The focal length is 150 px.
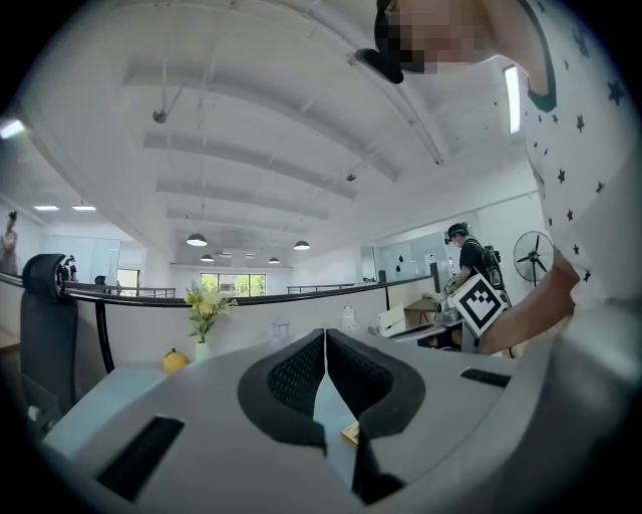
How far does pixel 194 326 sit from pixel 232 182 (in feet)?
13.499

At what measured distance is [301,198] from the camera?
4473mm

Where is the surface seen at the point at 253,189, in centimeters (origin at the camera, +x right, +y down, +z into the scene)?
(-190.4, -183.8, 380.9)

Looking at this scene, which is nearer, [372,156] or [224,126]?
[224,126]

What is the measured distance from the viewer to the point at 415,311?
1.364 metres

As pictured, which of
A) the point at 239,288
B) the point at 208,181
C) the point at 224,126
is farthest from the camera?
the point at 239,288

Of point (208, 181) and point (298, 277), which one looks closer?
point (208, 181)

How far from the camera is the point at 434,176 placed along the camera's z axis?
2795 millimetres

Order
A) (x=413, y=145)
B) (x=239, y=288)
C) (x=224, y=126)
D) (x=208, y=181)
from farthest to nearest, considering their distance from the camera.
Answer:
1. (x=239, y=288)
2. (x=208, y=181)
3. (x=413, y=145)
4. (x=224, y=126)

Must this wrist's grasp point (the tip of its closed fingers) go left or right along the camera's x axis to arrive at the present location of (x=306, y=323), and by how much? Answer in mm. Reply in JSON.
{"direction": "left", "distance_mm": 91}

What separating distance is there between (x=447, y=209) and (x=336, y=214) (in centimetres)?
353.1

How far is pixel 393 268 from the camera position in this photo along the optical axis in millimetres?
5108

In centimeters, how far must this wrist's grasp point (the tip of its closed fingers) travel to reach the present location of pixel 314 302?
75.7

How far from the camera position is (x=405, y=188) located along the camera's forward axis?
3.413 m

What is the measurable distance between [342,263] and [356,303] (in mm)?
3964

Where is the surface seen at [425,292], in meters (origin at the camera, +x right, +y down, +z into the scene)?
(1.475, 0.531, 1.873)

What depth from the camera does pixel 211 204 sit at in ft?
12.440

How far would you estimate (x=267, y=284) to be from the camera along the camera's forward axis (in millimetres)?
5497

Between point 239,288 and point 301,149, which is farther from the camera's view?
point 239,288

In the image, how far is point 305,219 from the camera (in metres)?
5.540

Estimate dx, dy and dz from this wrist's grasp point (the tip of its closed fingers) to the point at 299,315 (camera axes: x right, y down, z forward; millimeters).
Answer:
(-126, 265, 651)

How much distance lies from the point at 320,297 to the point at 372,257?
4585 mm

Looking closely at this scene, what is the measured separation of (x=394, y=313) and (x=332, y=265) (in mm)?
4156

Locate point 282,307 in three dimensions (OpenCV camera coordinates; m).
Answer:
(-0.196, 0.261, 0.717)

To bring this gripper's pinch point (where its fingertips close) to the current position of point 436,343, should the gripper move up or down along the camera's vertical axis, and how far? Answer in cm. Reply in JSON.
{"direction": "down", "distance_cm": 7.6}

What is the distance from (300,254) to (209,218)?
3982 mm

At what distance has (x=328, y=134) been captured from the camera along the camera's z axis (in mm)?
2209
